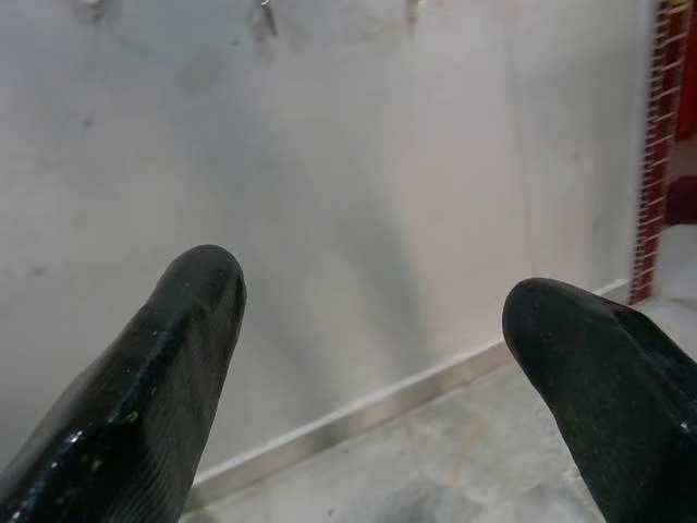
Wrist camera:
What's the front-to-back distance from the spot at 205,381 to the spot at 513,469, relative to the camera?
Answer: About 0.813 metres
Does the gap between the lens and the spot at 194,260 exceed 0.05 metres? Return a boolean.
Answer: True
Which is at a greater distance from the camera, the spot at 601,354 or the spot at 642,254?
Answer: The spot at 642,254
How far off is the spot at 256,457 from whoever took this picture?
Answer: About 0.974 metres
how far away is the spot at 419,417 from the camera in this shot
Answer: About 1.042 metres
